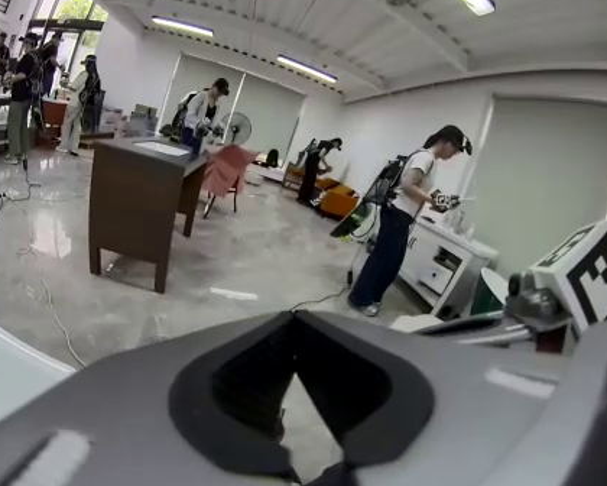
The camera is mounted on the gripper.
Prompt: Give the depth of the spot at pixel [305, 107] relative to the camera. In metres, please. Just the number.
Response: 4.60

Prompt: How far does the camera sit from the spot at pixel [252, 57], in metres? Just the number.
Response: 3.71

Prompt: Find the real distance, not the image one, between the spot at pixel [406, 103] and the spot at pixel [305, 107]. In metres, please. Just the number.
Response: 2.51

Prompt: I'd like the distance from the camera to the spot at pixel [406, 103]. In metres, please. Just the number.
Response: 3.01

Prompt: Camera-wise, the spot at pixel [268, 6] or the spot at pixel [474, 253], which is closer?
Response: spot at pixel [474, 253]

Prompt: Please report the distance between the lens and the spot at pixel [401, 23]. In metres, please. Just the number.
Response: 1.64

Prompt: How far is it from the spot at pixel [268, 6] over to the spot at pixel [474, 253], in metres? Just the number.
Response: 3.75

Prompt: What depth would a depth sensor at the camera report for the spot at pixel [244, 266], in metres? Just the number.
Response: 1.66

